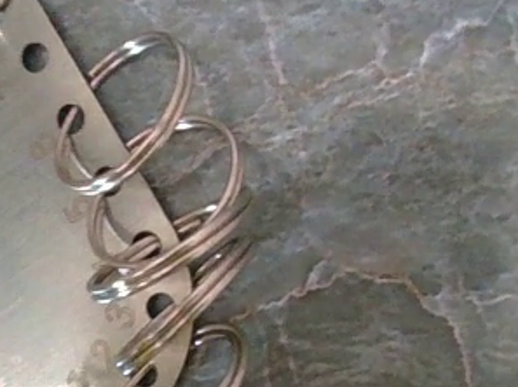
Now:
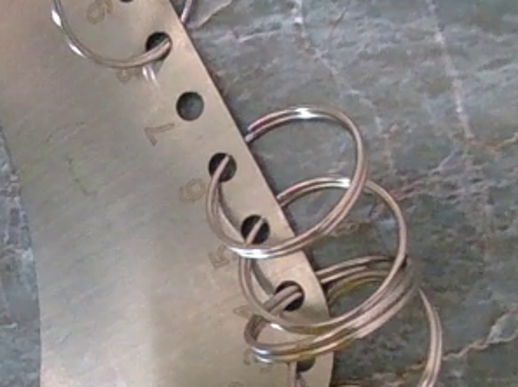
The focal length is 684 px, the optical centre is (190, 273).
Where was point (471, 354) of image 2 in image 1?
[291, 302]
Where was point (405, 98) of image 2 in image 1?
[221, 45]
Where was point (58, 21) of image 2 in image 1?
out of view
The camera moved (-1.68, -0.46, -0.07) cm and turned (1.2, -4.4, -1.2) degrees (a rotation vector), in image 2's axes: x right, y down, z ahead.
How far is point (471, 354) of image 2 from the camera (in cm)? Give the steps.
Same point in image 1: (291, 302)
Lens distortion: small
Corrected for the turn = (291, 302) rotated by (-1.2, 4.4, 1.2) degrees = (345, 320)
Disparity in x = 345 - 471 = -126 px
Pixels from centre = 345 - 190 = 155 px
Depth = (focal length * move right - pixels from centre * move ahead) / disparity = (684 * (-1.68) - 155 * (-0.07)) / (-126) = (-1149.12 - (-10.85)) / (-126) = -1138.27 / (-126) = 9.0 cm
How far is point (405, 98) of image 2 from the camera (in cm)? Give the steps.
Same point in image 1: (221, 45)
Lens distortion: small
Corrected for the turn = (221, 45) rotated by (-1.2, 4.4, 1.2) degrees = (278, 61)
Disparity in x = 278 - 405 = -127 px
Pixels from centre = 278 - 190 = 88 px
Depth = (focal length * move right - pixels from centre * move ahead) / disparity = (684 * (-1.68) - 88 * (-0.07)) / (-127) = (-1149.12 - (-6.16)) / (-127) = -1142.96 / (-127) = 9.0 cm
